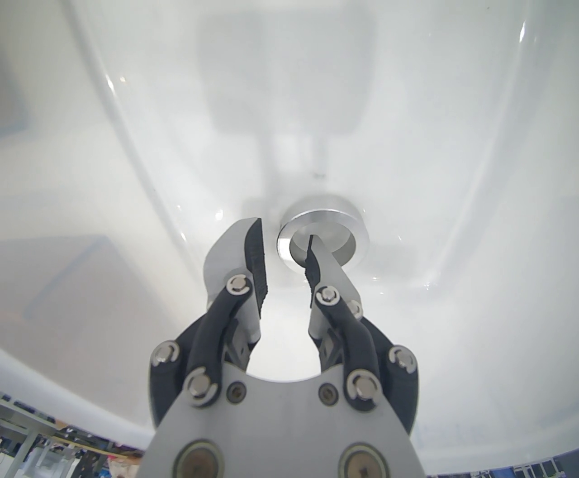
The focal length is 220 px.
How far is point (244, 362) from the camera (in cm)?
8.3
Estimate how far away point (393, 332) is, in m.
0.192
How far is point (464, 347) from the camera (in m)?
0.171
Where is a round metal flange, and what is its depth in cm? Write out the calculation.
Location: (330, 218)
Endpoints: (278, 235), (367, 231)
Span in the image = sqrt((367 - 278)^2 + (235 - 231)^2) = 89 px
Real span ≈ 4.9 cm
Distance = focal length * real span / span in the image = 220 * 4.9 / 89 = 12.1 cm
